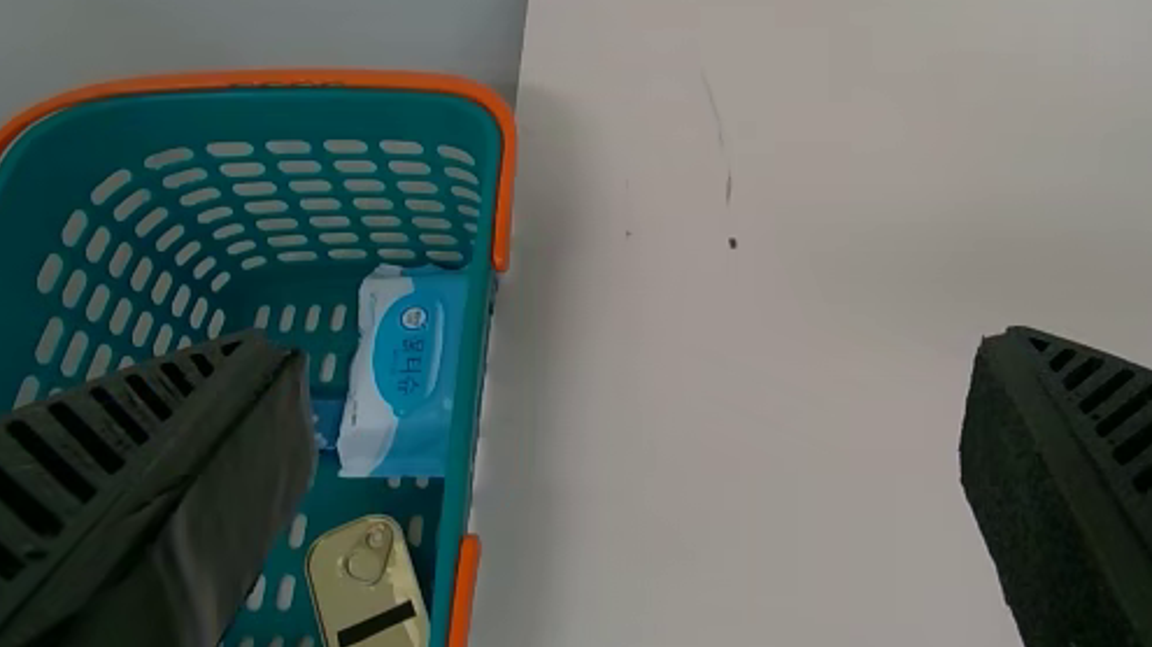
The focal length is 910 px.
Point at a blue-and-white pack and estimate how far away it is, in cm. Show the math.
Location: (403, 380)
Opposite edges: (389, 476), (414, 268)
Span in pixels = √((414 − 389)² + (476 − 268)²) = 209 px
Physical span ≈ 13.3 cm
Depth = focal length × physical span / span in pixels = 910 × 13.3 / 209 = 57.9 cm
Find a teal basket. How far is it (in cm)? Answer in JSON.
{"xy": [159, 217], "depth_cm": 54.5}
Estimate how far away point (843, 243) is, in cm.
50.3
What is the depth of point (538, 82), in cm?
55.3
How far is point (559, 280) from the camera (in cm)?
49.3
